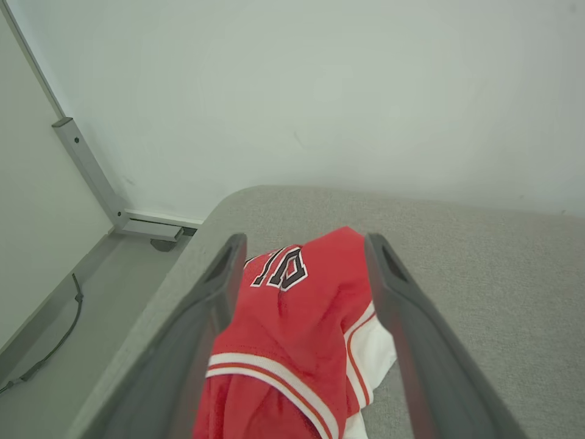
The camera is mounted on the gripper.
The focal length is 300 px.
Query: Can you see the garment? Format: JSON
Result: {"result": true}
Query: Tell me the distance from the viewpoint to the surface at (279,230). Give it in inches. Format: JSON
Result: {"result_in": 15.5}
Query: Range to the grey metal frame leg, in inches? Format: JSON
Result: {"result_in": 27.9}
